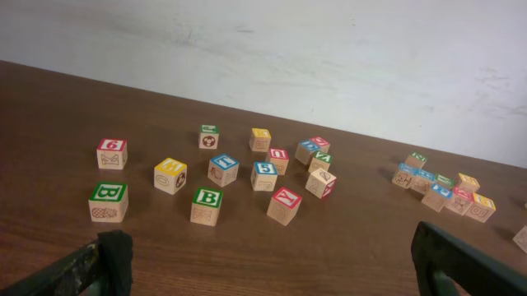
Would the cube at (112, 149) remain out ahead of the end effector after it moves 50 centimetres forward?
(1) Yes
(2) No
(2)
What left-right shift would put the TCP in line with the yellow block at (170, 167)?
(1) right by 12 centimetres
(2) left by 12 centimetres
(2)
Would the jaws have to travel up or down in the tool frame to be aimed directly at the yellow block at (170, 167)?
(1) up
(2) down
(2)
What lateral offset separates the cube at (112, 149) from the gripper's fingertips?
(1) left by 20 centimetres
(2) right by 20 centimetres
(1)
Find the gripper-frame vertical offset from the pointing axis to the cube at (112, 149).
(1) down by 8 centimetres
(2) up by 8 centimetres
(1)
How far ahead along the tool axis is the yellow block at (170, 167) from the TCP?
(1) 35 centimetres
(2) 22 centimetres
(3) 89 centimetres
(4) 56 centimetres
(2)
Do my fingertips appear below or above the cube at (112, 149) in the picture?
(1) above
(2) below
(2)
